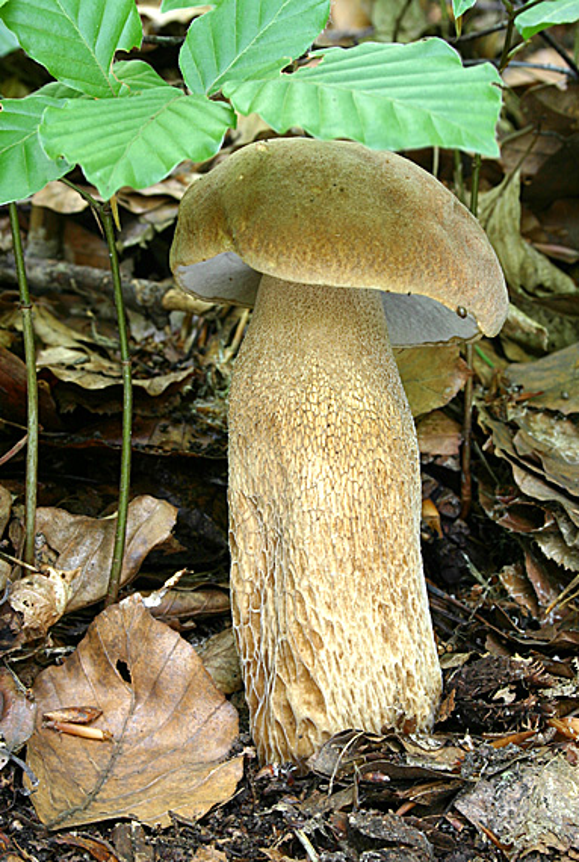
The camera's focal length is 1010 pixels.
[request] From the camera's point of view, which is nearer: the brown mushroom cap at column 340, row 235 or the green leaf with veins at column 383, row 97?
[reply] The green leaf with veins
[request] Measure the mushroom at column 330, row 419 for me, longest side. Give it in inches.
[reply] 7.0 inches
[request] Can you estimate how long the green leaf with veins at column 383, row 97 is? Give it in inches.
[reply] 2.5 inches
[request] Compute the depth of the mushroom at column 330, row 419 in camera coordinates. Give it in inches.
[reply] 12.0 inches
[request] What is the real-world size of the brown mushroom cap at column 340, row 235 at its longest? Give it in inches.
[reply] 3.6 inches
